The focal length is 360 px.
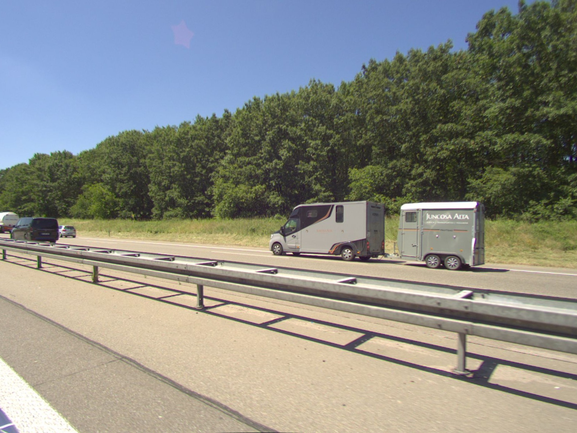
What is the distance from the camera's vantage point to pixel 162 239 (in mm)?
39863

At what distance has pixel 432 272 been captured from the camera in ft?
44.5

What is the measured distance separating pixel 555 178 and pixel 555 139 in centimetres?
400

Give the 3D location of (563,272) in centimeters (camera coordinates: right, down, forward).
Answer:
(1131, 223, 1576)

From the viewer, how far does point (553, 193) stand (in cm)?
3025

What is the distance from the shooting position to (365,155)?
154 ft

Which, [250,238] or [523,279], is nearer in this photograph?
[523,279]

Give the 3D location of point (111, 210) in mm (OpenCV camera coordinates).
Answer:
(-36036, -1169, 70609)

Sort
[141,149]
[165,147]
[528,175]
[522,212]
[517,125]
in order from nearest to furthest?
[522,212], [528,175], [517,125], [165,147], [141,149]

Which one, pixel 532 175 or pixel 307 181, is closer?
pixel 532 175

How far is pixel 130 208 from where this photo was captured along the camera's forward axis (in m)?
69.6

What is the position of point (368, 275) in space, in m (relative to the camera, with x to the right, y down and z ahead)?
(2.50, 1.83, 11.64)

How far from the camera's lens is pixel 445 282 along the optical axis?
1048 cm

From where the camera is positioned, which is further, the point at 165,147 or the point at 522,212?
the point at 165,147

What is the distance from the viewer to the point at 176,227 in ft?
139

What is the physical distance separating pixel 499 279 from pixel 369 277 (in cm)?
417

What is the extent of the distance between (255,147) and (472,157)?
94.3 feet

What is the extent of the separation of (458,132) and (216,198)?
30.3m

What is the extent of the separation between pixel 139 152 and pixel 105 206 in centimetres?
1295

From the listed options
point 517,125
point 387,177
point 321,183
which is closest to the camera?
point 517,125

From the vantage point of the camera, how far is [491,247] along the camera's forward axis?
13909 mm

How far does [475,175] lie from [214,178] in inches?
1414

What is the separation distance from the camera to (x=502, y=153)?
118 feet
